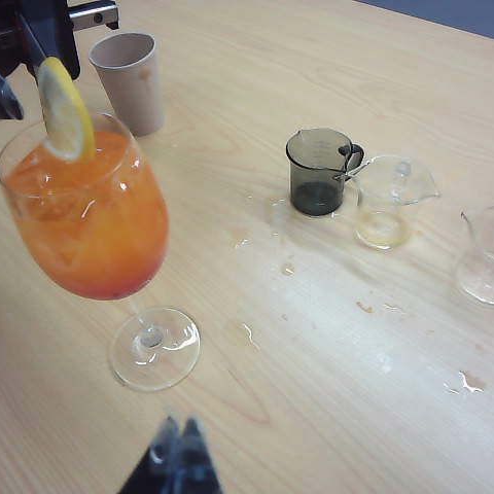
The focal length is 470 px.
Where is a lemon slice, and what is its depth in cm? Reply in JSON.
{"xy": [70, 141], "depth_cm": 23.4}
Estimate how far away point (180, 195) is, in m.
0.49
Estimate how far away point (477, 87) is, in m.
0.56
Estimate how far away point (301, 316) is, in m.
0.38
